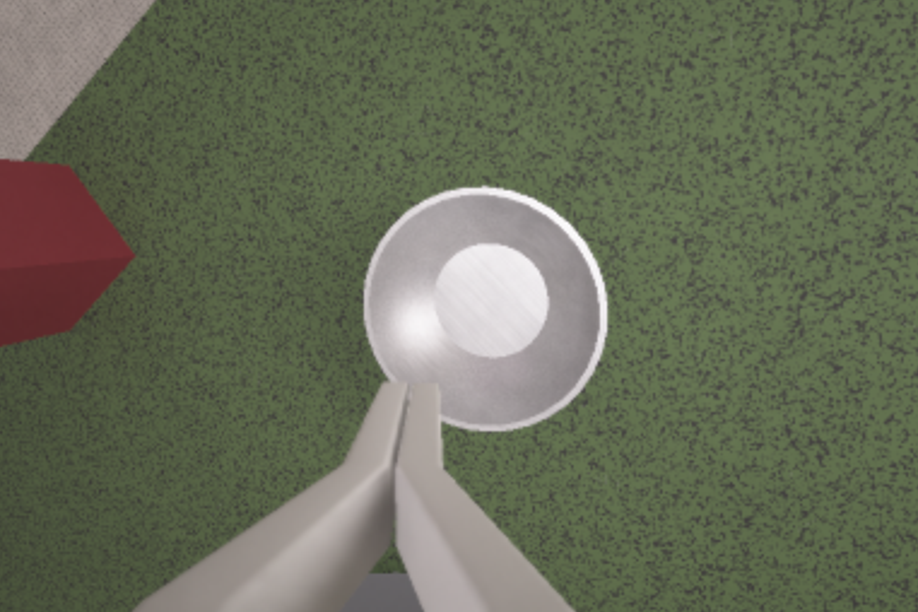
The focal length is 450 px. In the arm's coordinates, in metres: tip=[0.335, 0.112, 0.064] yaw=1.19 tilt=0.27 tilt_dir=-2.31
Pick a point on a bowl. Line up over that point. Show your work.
Bowl: pixel (487, 307)
Where the gripper would land: (500, 306)
Error right in the picture ≈ -0.007 m
Error up in the picture ≈ -0.001 m
Picture right, in the arm's axes = (cos(yaw), sin(yaw)) = (cos(1.19), sin(1.19)) = (0.372, 0.928)
Picture up, in the arm's axes = (-sin(yaw), cos(yaw)) = (-0.928, 0.372)
Move = error right · picture right + error up · picture up = -0.007 · (0.372, 0.928) + (-0.001) · (-0.928, 0.372) = (-0.002, -0.007) m
Target = tip + move = (0.335, 0.112) + (-0.002, -0.007) = (0.333, 0.105) m
Length of the move = √((-0.002)² + (-0.007)²) = 0.007 m
Lined up before moving (within 0.02 m)? 0.007 < 0.02, so yes
